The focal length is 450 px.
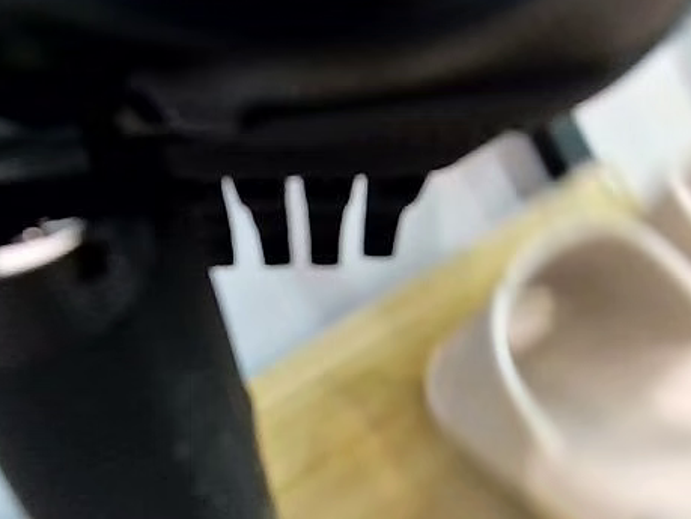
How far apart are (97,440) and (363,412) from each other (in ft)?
0.813

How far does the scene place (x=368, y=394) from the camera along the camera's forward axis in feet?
0.983

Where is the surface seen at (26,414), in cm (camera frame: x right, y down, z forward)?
(-4.6, 2.3, 6.3)

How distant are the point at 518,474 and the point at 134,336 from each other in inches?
5.89

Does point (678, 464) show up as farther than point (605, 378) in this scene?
No

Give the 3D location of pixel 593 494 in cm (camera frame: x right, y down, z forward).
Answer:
(7.8, 7.4, 14.5)

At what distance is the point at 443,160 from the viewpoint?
67 mm

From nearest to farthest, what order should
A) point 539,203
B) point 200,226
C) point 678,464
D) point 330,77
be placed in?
point 330,77 < point 200,226 < point 678,464 < point 539,203

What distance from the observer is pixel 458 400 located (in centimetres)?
19.9

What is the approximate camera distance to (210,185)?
0.074 m

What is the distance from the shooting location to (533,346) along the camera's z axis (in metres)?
0.196

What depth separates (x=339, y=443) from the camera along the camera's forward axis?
0.295 metres

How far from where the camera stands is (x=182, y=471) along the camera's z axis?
7.5 cm

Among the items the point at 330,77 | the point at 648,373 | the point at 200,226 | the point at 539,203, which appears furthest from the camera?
the point at 539,203

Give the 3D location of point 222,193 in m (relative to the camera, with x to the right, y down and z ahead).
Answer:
(-0.023, -0.012, 0.082)

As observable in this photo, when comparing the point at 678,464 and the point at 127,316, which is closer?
the point at 127,316

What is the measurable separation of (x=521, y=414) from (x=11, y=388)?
0.154m

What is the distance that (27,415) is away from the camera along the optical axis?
63 millimetres

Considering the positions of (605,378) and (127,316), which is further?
(605,378)

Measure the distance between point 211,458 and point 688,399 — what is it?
0.536 feet

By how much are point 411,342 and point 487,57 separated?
0.879 ft

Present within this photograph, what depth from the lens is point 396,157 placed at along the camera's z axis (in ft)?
0.214
